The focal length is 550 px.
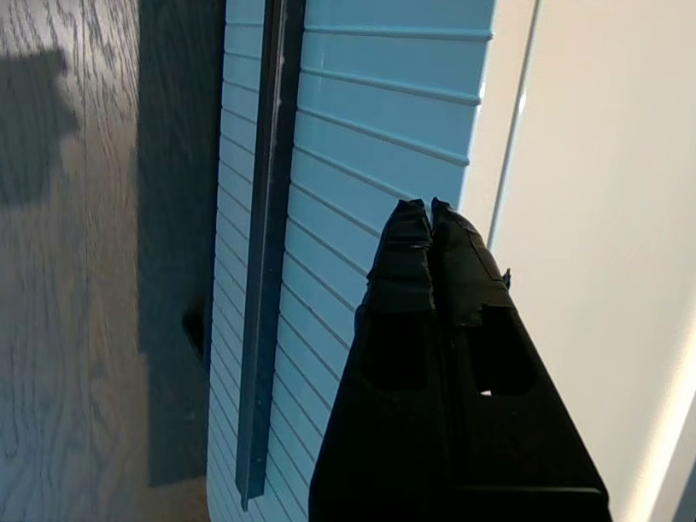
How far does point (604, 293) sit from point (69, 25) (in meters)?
0.484

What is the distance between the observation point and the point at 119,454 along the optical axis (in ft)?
2.122

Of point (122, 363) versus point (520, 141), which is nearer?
point (520, 141)

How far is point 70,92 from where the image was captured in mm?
503

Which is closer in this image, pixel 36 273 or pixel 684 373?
pixel 684 373

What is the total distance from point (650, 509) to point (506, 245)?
29.8cm

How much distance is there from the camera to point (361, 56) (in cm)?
25.0

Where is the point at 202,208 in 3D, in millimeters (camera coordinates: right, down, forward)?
(-154, -57, 594)

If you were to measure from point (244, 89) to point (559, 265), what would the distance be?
0.274 metres

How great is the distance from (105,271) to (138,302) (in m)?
0.050

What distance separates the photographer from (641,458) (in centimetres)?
35.0

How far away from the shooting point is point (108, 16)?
49.7 cm

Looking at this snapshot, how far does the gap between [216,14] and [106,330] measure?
0.341m

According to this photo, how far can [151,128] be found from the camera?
1.789ft

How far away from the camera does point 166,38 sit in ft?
1.719

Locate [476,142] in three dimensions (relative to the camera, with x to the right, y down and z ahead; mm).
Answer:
(45, -42, 189)

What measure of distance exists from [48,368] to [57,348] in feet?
0.078

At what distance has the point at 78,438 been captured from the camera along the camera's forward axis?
615 millimetres

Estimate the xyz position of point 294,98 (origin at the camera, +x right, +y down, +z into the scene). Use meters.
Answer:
(-0.030, -0.091, 0.309)

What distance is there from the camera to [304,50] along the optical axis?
29.9cm

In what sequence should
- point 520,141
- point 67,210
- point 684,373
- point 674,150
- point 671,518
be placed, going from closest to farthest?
point 520,141
point 674,150
point 684,373
point 671,518
point 67,210

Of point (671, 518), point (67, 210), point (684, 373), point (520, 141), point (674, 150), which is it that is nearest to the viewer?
point (520, 141)

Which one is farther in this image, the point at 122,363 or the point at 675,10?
the point at 122,363
